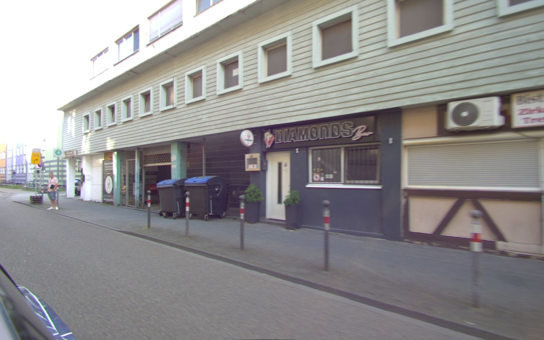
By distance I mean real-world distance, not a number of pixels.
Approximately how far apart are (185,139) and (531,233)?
34.2ft

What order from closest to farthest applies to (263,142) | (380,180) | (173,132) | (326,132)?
(380,180)
(326,132)
(263,142)
(173,132)

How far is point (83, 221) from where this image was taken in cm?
999

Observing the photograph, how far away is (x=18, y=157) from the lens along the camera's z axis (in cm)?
4359

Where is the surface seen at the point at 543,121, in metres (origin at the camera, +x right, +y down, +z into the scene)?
(4.61, -0.78, 4.73)

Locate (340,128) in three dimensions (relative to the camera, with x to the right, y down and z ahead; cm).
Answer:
(184, -99, 711)

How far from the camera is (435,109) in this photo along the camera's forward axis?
5.87m

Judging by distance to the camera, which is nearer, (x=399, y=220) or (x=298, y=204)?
(x=399, y=220)

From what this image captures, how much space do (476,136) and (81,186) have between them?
74.0 feet

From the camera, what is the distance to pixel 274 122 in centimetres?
810

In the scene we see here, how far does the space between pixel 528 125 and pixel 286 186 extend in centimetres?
547

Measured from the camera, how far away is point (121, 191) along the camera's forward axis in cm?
1553

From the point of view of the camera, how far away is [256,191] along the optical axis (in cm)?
873

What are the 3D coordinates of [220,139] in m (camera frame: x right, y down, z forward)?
(-1.89, -1.15, 11.19)

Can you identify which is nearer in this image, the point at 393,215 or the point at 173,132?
the point at 393,215

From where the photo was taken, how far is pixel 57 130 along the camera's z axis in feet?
105

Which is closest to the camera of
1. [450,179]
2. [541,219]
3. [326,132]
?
[541,219]

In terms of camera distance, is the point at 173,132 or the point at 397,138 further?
the point at 173,132

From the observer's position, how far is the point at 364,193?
22.3ft

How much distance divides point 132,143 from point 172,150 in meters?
3.16

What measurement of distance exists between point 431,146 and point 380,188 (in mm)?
1372

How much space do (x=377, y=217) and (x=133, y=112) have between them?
482 inches

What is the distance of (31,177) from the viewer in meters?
38.7
